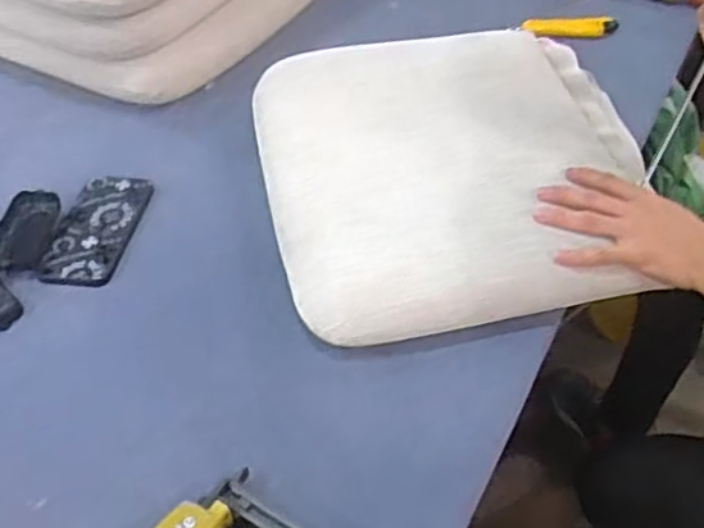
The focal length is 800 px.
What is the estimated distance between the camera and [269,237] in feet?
2.857

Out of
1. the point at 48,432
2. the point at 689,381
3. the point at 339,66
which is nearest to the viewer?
the point at 48,432

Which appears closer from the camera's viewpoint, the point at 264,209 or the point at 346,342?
the point at 346,342

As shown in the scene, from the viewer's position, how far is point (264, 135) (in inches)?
38.43

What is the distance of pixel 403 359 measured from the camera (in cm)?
76.6

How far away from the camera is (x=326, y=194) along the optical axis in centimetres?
85.6

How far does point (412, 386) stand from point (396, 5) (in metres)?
0.765

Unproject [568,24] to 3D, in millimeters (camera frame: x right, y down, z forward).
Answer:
(337, -372, 1223)

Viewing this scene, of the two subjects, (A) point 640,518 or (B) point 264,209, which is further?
(A) point 640,518

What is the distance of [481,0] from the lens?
1.298 m

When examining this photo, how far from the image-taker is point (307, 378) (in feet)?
2.462

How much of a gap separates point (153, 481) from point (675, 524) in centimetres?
87.3

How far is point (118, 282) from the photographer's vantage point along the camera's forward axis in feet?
2.844

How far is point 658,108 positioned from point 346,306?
707 mm

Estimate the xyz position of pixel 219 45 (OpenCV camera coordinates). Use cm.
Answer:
(-19.2, -31.9, 117.8)

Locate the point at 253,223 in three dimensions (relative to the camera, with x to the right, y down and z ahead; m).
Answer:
(-0.110, -0.045, 0.896)

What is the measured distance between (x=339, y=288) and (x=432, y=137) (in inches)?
9.40

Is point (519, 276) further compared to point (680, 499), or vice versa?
point (680, 499)

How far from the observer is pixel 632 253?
0.788 m

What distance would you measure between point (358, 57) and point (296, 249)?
317 mm

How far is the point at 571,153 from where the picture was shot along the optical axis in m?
0.904

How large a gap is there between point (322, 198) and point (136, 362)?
25.2 cm

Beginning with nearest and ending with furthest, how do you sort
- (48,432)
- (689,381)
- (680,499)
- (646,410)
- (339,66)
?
(48,432), (339,66), (680,499), (646,410), (689,381)
